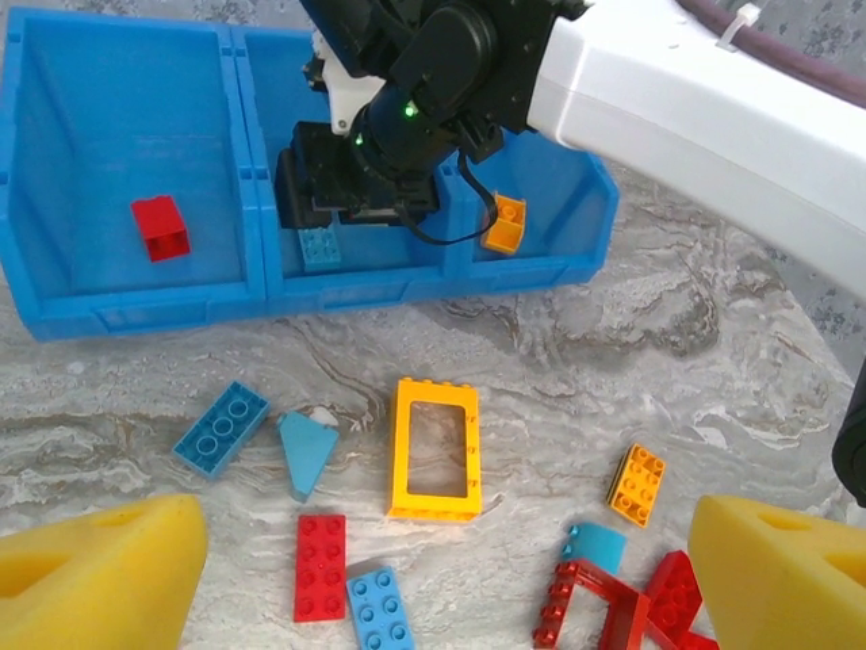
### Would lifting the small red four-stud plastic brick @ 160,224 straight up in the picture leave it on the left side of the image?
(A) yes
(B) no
A

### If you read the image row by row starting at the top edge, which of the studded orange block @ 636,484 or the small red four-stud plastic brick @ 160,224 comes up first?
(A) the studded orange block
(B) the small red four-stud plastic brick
B

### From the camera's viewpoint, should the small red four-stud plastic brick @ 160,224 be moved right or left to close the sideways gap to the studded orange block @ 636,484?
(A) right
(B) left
A

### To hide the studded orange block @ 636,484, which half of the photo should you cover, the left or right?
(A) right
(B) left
A

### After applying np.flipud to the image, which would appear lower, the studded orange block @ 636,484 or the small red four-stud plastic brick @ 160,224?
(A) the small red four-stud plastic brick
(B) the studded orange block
A

